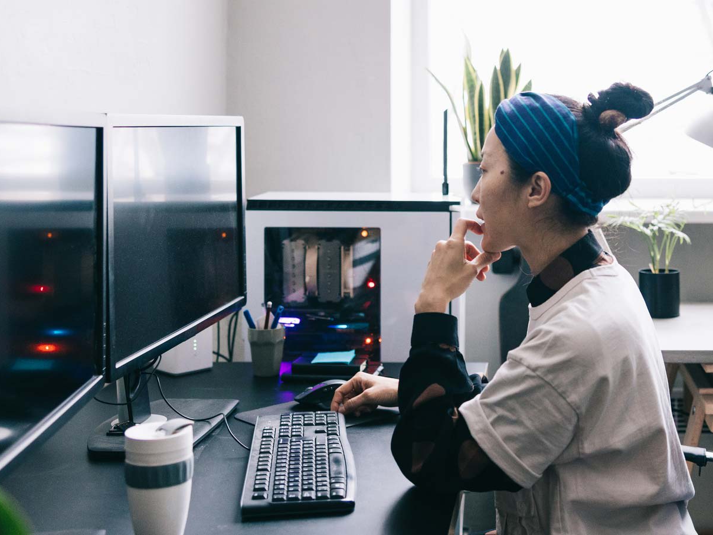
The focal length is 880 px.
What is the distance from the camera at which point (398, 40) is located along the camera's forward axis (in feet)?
8.75

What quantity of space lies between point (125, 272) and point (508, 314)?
1299 millimetres

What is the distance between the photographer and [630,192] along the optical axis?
9.19 feet

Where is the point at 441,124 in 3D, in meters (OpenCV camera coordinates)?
(0.28, -0.47, 2.89)

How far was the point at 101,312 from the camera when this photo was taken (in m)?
1.12

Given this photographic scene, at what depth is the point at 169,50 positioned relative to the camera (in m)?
2.10

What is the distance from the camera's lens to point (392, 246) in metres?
1.89

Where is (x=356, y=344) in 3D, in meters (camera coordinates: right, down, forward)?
(0.00, 0.17, 1.89)

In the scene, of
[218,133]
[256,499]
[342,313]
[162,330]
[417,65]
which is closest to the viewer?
[256,499]

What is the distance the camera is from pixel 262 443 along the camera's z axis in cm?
123

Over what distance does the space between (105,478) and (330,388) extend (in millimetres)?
489

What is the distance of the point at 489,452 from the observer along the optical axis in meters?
1.06

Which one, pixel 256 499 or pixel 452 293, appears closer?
pixel 256 499

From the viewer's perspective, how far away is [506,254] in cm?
235

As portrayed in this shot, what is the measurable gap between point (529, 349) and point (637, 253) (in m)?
1.69

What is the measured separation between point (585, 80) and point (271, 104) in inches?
40.9

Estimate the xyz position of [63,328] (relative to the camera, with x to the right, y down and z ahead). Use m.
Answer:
(-0.33, 0.07, 1.00)

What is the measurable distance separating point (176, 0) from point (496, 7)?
3.76 ft

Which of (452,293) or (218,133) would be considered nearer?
(452,293)

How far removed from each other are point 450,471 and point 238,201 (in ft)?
2.52

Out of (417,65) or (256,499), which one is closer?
(256,499)

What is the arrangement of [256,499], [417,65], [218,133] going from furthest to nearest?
[417,65] → [218,133] → [256,499]

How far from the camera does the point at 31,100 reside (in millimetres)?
1434
